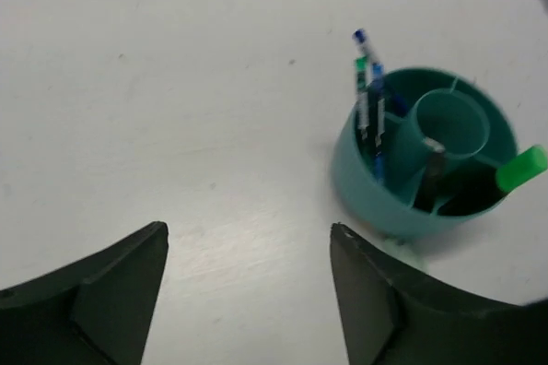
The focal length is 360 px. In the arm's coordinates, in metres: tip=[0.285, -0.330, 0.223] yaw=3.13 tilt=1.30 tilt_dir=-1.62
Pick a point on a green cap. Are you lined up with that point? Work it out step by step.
Green cap: pixel (530, 163)
Where the gripper would land if lowered straight down: (230, 296)
Offset right in the picture ~ 0.215 m
Offset up in the picture ~ 0.080 m
Picture right, in the arm's axes = (cos(yaw), sin(yaw)) = (cos(3.13), sin(3.13)) = (-1.000, 0.012)
Picture up, in the arm's axes = (-sin(yaw), cos(yaw)) = (-0.012, -1.000)
Move = offset right * picture right + offset up * picture up = 0.215 * (-1.000, 0.012) + 0.080 * (-0.012, -1.000) = (-0.216, -0.077) m
Target = tip + move = (0.285, -0.330) + (-0.216, -0.077) = (0.069, -0.407) m
Distance to move = sqrt((-0.216)**2 + (-0.077)**2) = 0.229 m
Lined up (within 0.02 m)? 0.229 >= 0.02, so no
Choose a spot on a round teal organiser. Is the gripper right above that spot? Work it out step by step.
Round teal organiser: pixel (452, 112)
Where the gripper would land if lowered straight down: (230, 296)
Offset right in the picture ~ 0.185 m
Offset up in the picture ~ 0.143 m
Picture right, in the arm's axes = (cos(yaw), sin(yaw)) = (cos(3.13), sin(3.13)) = (-1.000, 0.012)
Picture up, in the arm's axes = (-sin(yaw), cos(yaw)) = (-0.012, -1.000)
Move = offset right * picture right + offset up * picture up = 0.185 * (-1.000, 0.012) + 0.143 * (-0.012, -1.000) = (-0.187, -0.141) m
Target = tip + move = (0.285, -0.330) + (-0.187, -0.141) = (0.098, -0.471) m
Distance to move = sqrt((-0.187)**2 + (-0.141)**2) = 0.234 m
Lined up (within 0.02 m)? 0.234 >= 0.02, so no
